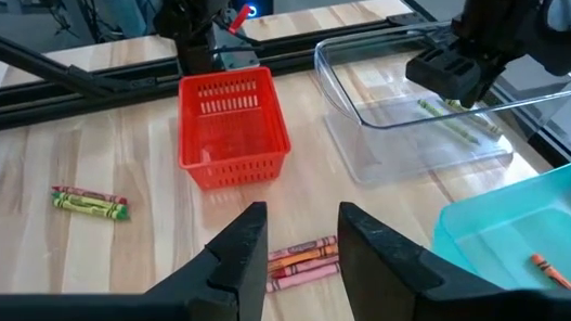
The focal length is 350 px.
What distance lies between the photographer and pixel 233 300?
0.054 m

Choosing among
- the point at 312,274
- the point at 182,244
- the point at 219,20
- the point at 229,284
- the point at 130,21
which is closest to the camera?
the point at 229,284

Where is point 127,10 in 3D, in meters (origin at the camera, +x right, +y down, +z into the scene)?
(-0.706, -0.670, 1.541)

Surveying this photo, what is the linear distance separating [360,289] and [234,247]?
34 mm

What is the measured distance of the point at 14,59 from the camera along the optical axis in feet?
1.328

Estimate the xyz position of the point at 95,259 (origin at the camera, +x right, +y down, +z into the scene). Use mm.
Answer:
(-185, 97, 336)

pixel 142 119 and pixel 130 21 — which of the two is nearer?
pixel 142 119

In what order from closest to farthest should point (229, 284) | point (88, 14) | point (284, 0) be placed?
1. point (229, 284)
2. point (88, 14)
3. point (284, 0)

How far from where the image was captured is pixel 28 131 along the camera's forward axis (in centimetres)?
45.7

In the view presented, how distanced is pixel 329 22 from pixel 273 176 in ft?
1.233

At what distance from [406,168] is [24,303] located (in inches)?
16.19

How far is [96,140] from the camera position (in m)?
0.445

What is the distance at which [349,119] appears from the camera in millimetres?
330

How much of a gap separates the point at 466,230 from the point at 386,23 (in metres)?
0.406

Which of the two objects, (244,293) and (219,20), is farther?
(219,20)

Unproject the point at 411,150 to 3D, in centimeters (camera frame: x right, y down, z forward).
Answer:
(15.1, -1.2, 42.6)

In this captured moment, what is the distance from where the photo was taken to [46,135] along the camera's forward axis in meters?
0.453

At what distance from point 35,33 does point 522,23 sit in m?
2.114

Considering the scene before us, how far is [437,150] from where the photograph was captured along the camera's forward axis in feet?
1.399

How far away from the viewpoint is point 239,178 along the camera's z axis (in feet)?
1.255

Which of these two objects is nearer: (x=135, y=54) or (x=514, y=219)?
(x=514, y=219)

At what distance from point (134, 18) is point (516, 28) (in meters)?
1.648

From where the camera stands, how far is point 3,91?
48.6cm
